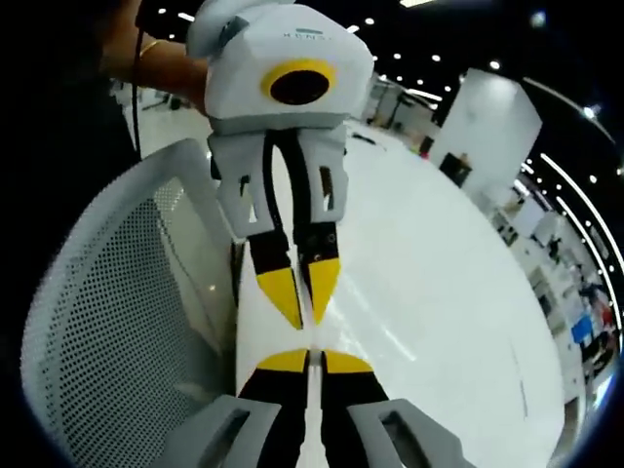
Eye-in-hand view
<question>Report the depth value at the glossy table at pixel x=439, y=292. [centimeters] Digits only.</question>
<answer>33.7</answer>
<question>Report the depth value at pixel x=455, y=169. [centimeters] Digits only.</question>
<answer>191.5</answer>
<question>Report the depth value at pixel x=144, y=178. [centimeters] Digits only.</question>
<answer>12.7</answer>
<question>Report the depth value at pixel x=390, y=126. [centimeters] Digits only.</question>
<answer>412.5</answer>
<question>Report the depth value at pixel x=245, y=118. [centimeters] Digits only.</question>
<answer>7.7</answer>
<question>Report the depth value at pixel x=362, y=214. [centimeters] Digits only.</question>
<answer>43.4</answer>
